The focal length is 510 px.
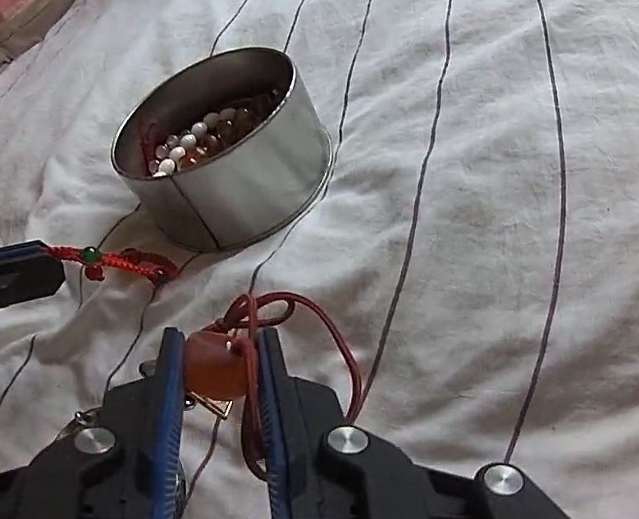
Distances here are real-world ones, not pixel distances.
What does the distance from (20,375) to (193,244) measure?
0.107 metres

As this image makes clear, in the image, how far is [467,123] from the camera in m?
0.201

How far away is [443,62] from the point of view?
23.5 cm

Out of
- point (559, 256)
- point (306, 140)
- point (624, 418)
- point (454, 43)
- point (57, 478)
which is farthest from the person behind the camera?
point (454, 43)

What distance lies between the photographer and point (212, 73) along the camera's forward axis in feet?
0.844

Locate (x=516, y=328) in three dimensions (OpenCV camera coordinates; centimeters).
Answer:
(6.3, 2.2, 15.0)

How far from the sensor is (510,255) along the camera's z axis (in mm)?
163

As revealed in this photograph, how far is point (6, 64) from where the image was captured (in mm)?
530

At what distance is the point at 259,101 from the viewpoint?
257mm

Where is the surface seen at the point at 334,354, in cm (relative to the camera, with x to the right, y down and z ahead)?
(0.6, 3.2, 17.0)

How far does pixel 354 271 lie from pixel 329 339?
2.5 centimetres

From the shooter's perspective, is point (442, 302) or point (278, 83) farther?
point (278, 83)

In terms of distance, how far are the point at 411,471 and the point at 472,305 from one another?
0.309 ft

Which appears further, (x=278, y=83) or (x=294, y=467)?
(x=278, y=83)

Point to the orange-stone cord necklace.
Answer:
[215,371]

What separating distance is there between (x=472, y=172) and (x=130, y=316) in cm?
15.4

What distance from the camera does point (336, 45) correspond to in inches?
11.25

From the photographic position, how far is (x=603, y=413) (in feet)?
0.421
